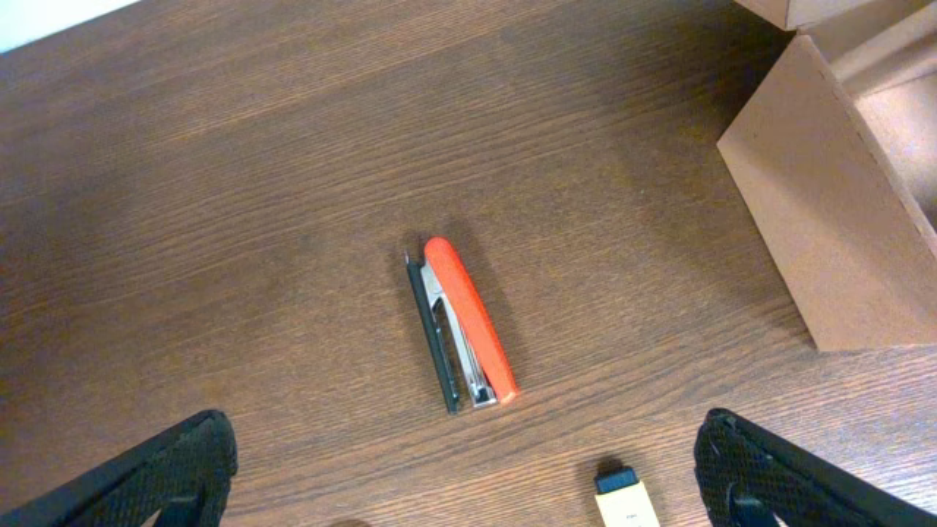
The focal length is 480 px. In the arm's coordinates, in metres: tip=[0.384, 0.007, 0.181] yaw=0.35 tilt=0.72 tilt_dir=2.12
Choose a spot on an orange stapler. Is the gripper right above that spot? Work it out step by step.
Orange stapler: at (444, 290)
Where the gripper would land: (522, 401)
Offset right in the image ≈ -0.042 m
Offset up in the image ≈ 0.062 m
Image right, in the arm's axes = (cos(yaw), sin(yaw)) = (cos(0.35), sin(0.35)) = (0.939, 0.343)
Image up, in the arm's axes = (-sin(yaw), cos(yaw)) = (-0.343, 0.939)
Move = offset right × image right + offset up × image up = -0.042 × (0.939, 0.343) + 0.062 × (-0.343, 0.939) = (-0.061, 0.044) m
Target = tip + move = (0.384, 0.007) + (-0.061, 0.044) = (0.323, 0.051) m
Length of the move = √((-0.061)² + 0.044²) = 0.075 m
Lined up (within 0.02 m)? 0.075 ≥ 0.02, so no
